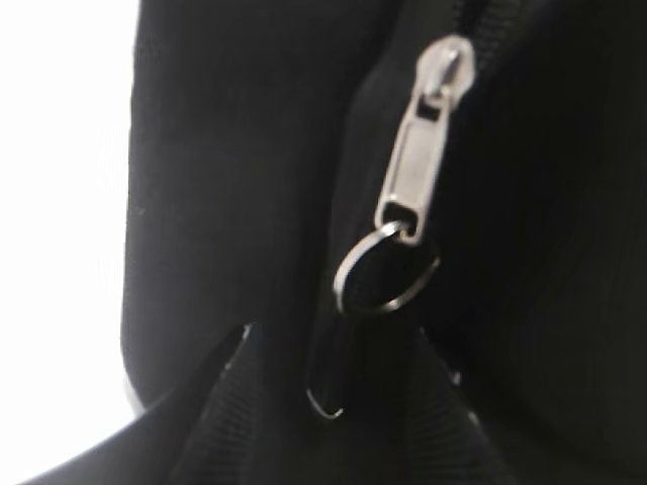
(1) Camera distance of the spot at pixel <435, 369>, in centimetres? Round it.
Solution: About 10 cm.
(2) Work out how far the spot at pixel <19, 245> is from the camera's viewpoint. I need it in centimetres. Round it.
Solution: Somewhere near 23 cm.
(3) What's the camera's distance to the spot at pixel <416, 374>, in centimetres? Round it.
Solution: Approximately 11 cm.
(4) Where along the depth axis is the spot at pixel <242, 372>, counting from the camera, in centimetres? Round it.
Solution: The spot at pixel <242, 372> sits about 10 cm away.
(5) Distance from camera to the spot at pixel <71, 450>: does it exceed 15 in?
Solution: No.
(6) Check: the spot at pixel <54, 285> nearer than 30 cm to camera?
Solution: Yes.
